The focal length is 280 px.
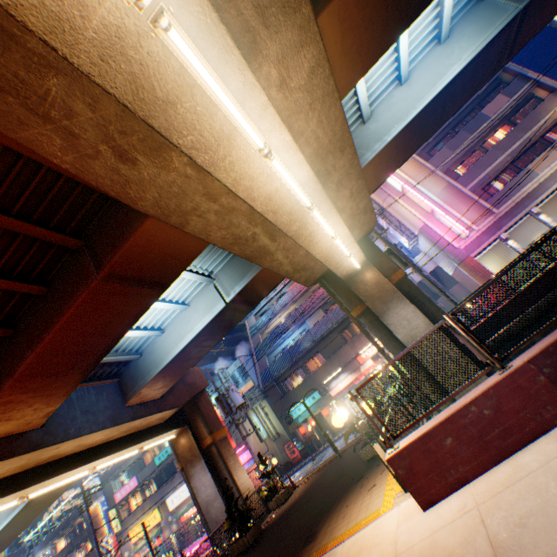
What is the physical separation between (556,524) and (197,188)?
686cm

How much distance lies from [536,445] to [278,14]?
25.2ft

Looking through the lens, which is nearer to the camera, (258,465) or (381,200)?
(258,465)

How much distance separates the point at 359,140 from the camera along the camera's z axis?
1044 cm

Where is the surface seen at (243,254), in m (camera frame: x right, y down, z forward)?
(-1.04, -0.70, 8.20)

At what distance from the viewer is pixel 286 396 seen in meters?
27.2

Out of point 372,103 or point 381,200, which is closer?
point 372,103

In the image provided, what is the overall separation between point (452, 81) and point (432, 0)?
370 centimetres

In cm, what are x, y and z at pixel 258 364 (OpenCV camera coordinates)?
(-229, 958, 3112)

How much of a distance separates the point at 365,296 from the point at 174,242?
31.2 ft

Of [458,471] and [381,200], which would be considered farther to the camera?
[381,200]

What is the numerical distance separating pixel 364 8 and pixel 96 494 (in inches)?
2287

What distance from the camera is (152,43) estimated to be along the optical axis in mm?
3059

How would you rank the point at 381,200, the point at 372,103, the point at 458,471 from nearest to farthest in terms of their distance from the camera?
the point at 458,471 → the point at 372,103 → the point at 381,200

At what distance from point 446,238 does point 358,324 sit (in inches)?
615

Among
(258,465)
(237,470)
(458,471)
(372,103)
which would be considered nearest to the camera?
(458,471)

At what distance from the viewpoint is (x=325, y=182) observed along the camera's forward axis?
7.97 metres

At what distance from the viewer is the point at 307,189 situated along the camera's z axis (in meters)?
6.66

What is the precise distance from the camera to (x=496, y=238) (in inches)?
911

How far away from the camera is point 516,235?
93.6 feet

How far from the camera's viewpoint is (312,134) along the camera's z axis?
6.33 meters

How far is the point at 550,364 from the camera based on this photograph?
4523 millimetres

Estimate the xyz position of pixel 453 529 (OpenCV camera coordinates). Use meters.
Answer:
(2.50, 3.58, 3.97)
